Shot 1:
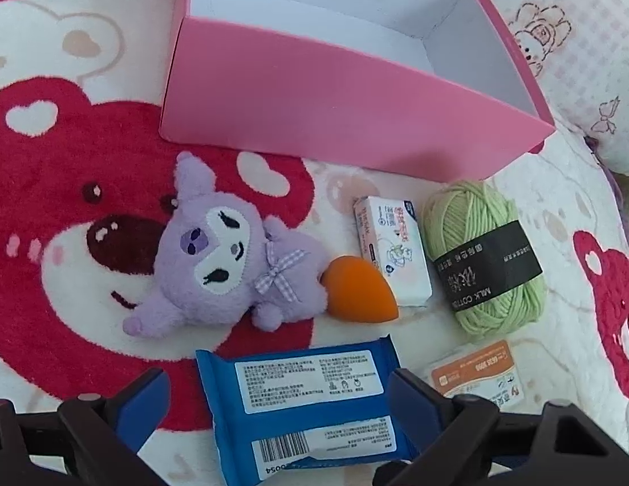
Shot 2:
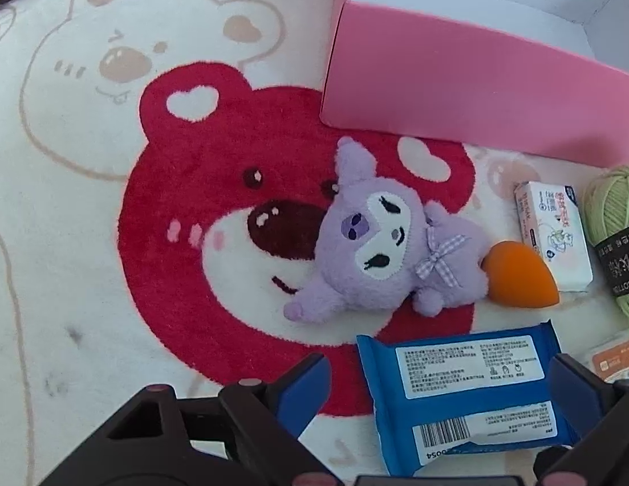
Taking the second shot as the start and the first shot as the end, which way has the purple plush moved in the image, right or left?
left
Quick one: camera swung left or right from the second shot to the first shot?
right
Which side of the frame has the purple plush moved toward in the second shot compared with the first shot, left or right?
right
